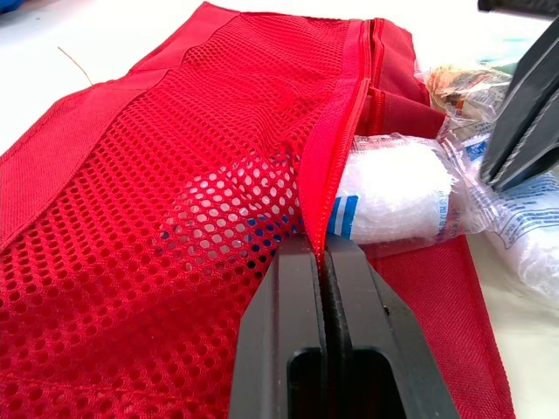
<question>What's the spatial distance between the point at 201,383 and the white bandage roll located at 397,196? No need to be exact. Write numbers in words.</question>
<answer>three inches</answer>
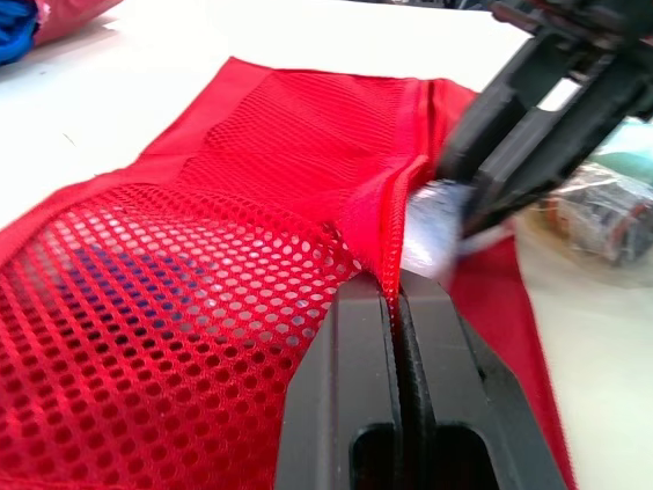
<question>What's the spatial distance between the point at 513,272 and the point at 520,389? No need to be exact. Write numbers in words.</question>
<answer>four inches</answer>
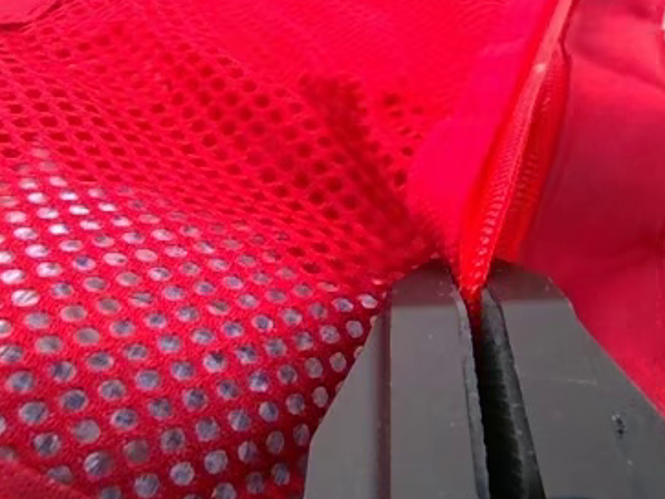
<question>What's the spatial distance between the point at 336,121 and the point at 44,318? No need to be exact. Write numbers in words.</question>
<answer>two inches</answer>
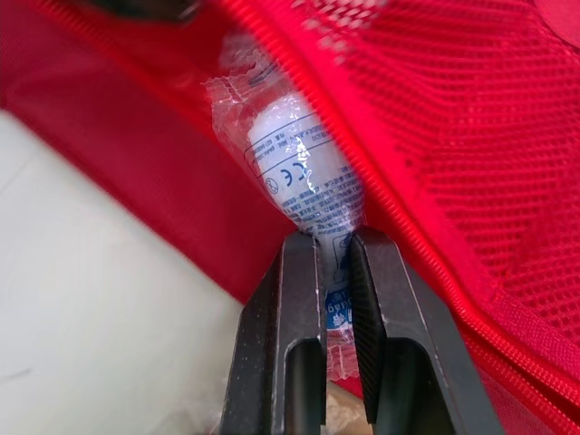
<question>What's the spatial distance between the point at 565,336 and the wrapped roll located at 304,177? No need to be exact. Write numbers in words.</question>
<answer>three inches</answer>
